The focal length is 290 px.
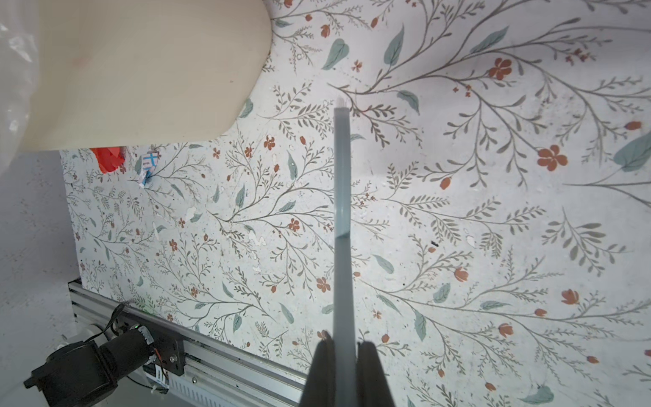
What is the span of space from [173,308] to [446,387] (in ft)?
1.45

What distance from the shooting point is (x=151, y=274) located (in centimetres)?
52.7

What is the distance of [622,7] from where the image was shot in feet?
0.56

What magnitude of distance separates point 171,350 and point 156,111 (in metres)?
0.41

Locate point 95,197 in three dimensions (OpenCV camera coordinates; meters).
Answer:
(-0.440, -0.012, 0.587)

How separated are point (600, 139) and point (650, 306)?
0.12 meters

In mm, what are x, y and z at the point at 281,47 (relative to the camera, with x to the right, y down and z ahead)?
(-47, -161, 315)

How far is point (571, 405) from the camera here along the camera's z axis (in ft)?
0.74

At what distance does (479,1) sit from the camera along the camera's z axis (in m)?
0.21

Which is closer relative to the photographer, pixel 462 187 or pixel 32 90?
pixel 32 90

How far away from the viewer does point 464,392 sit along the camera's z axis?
0.27 meters

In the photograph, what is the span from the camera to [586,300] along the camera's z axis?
207 millimetres

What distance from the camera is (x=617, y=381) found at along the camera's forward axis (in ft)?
0.67

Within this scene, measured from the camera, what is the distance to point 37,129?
22.0 centimetres

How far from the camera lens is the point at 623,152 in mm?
182

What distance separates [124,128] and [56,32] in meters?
0.09

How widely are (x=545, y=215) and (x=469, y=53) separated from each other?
0.14m

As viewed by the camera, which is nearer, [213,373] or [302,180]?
[302,180]

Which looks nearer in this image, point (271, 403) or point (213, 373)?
point (271, 403)

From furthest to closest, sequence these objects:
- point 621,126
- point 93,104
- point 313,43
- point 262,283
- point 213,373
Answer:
point 213,373 → point 262,283 → point 313,43 → point 93,104 → point 621,126

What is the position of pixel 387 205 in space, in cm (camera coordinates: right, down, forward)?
(6.2, 0.2, 28.0)

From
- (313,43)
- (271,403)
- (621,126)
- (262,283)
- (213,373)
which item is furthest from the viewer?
(213,373)

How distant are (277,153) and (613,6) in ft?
1.01
